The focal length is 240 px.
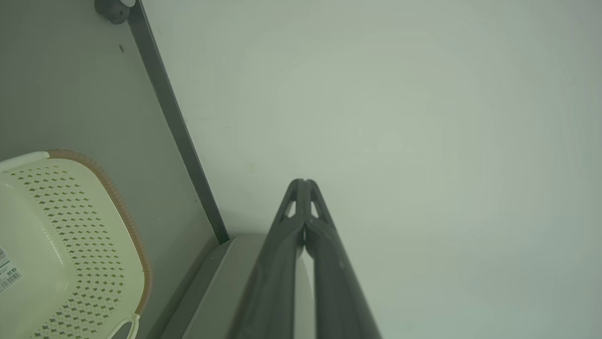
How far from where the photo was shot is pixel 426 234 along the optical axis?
72.4 centimetres

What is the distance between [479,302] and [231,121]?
3.479 feet

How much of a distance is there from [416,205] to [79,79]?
2.806 ft

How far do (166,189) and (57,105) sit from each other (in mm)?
317

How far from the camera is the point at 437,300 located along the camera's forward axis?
2.801 feet

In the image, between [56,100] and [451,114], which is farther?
[451,114]

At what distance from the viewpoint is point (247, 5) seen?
0.525 m

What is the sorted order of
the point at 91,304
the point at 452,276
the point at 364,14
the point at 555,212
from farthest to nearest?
the point at 452,276 > the point at 555,212 > the point at 364,14 > the point at 91,304

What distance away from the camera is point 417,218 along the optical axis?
2.312ft

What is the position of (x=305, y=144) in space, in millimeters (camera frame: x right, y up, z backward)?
(13, 67, -658)

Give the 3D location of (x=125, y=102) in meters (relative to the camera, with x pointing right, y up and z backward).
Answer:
(-0.415, 0.159, -0.557)

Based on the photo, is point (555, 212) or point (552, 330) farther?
point (552, 330)

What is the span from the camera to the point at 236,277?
65.6 centimetres

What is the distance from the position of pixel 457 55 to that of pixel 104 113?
76.6 cm

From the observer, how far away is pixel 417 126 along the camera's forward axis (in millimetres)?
587

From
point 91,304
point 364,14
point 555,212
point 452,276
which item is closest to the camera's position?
point 91,304

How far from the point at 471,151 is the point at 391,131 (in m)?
0.204

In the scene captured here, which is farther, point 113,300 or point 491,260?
point 491,260

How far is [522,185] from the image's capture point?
593mm

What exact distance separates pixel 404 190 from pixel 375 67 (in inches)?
13.47

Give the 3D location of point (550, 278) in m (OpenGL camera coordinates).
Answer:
(0.817, -0.355, -0.716)

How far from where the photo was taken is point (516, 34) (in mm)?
463

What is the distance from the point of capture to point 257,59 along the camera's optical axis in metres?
0.575
